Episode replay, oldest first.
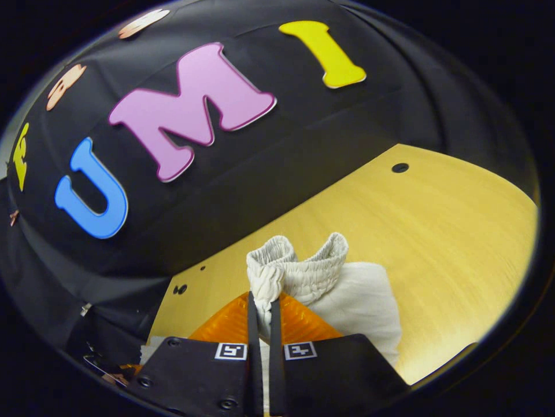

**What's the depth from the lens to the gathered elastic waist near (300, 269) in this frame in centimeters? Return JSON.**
{"answer_cm": 13.0}

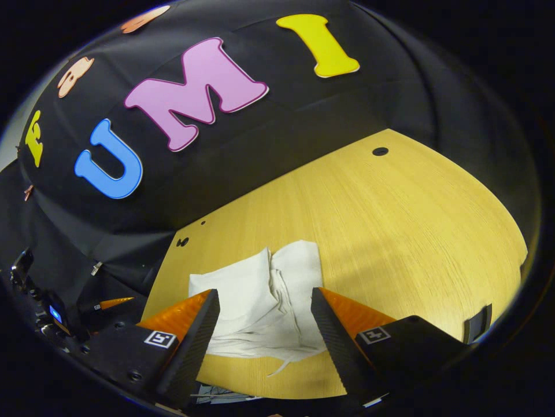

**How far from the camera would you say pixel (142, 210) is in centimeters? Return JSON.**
{"answer_cm": 64.1}

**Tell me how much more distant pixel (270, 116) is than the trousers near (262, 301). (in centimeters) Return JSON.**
{"answer_cm": 18.5}

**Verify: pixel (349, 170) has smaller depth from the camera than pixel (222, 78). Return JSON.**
{"answer": false}

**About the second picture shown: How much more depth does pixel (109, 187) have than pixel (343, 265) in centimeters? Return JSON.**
{"answer_cm": 16.7}

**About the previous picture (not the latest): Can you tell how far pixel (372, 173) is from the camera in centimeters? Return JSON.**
{"answer_cm": 53.4}

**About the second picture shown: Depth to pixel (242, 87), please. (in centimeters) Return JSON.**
{"answer_cm": 40.5}

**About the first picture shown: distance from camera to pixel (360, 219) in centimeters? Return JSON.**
{"answer_cm": 41.4}

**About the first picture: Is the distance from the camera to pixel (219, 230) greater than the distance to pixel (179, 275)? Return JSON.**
{"answer": false}

